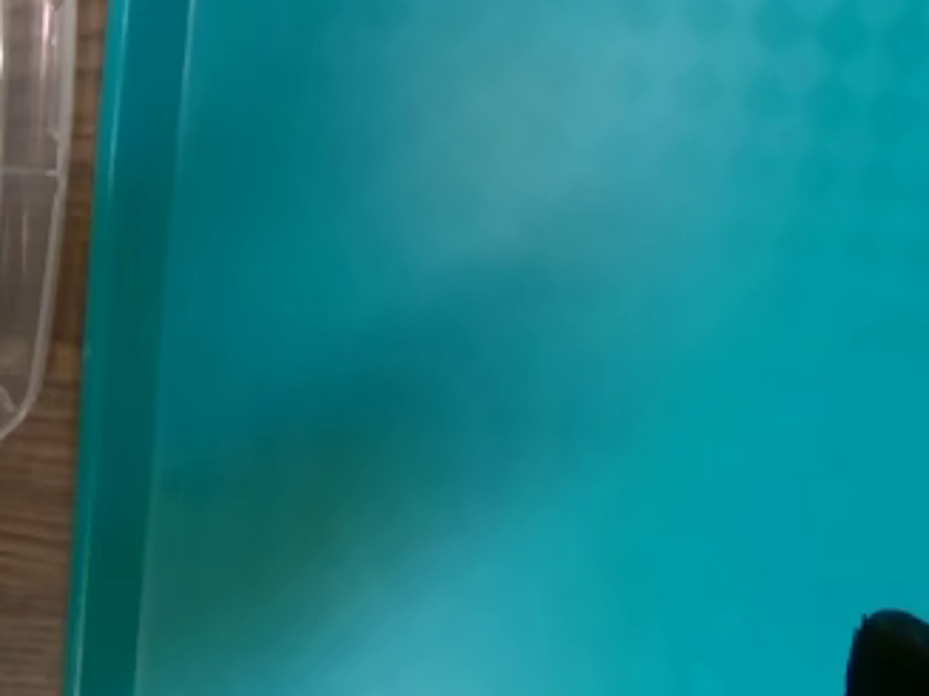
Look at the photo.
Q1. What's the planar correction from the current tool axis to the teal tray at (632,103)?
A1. Right by 56 mm, up by 19 mm

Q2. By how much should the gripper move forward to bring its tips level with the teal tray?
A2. 162 mm

